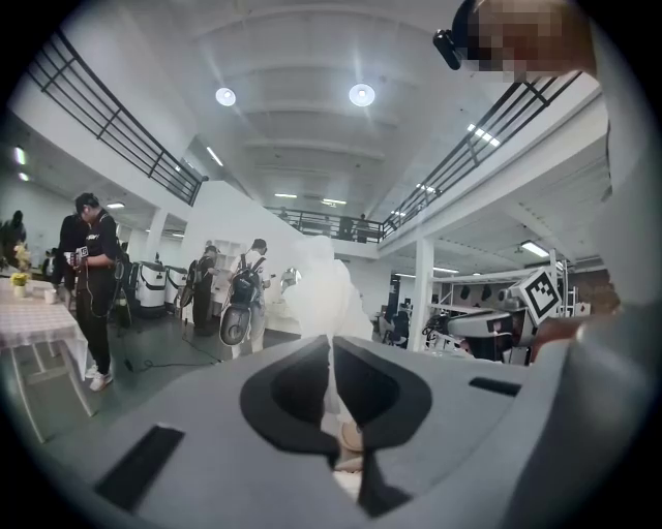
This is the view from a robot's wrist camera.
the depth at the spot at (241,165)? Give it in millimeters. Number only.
5200
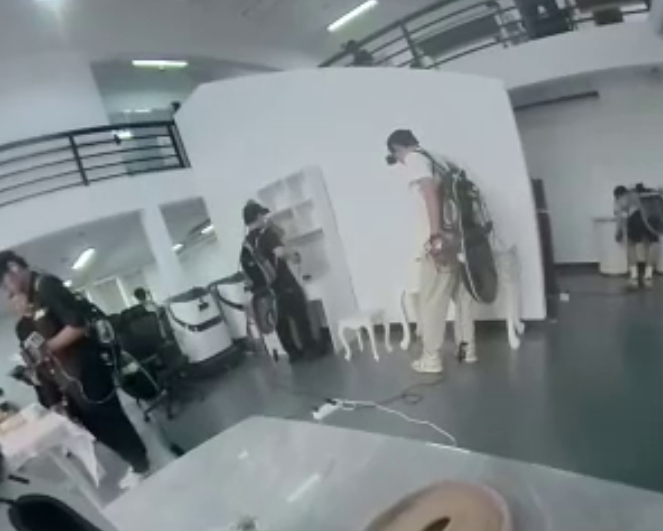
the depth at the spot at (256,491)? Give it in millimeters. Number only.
502
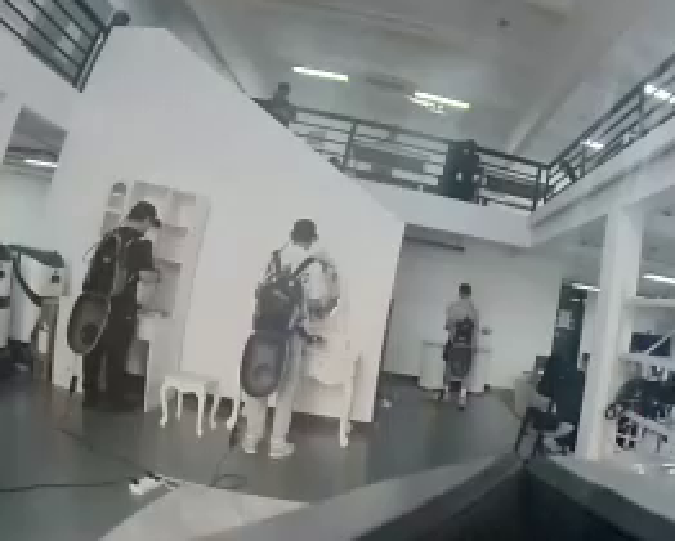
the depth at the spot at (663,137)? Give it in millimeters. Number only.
1918
